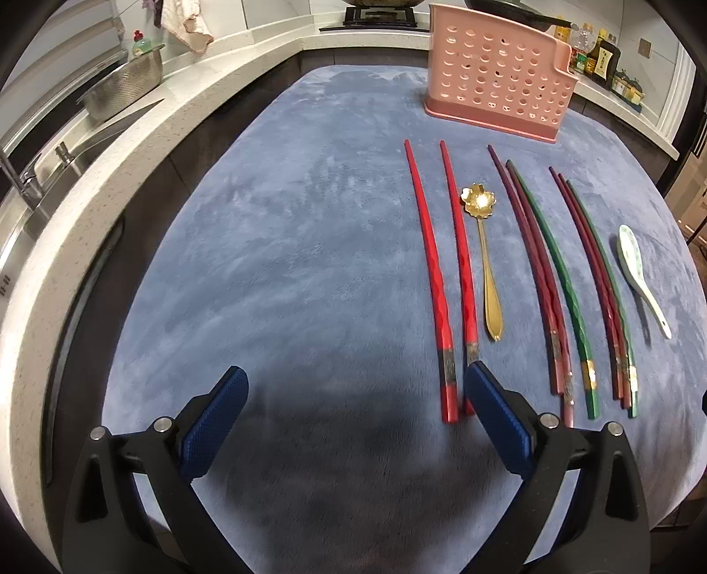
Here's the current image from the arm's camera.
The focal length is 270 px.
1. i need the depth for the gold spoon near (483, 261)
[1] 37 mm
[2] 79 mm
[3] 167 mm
[3]
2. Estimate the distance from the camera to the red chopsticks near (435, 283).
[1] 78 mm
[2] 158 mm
[2]
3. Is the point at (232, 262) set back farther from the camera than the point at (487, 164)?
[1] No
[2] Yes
[1]
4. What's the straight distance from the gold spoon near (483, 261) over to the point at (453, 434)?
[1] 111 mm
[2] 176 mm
[1]
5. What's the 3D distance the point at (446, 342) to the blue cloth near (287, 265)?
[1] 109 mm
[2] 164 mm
[1]
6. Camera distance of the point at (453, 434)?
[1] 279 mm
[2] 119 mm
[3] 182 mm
[2]
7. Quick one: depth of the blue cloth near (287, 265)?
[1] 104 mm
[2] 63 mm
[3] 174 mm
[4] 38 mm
[3]
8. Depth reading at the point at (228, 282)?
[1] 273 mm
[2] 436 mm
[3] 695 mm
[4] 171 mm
[4]
